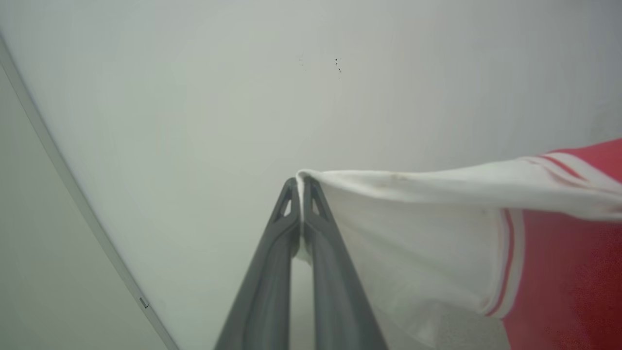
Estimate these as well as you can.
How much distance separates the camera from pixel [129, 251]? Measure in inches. I'd say 25.6 inches.
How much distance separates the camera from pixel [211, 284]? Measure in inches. I'd say 26.3 inches.
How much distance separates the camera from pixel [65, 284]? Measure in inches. I'd say 19.7 inches.
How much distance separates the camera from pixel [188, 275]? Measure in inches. I'd say 26.1 inches.
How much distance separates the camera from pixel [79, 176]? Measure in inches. I'd say 24.1 inches.
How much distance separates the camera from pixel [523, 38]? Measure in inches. I'd say 22.3 inches.
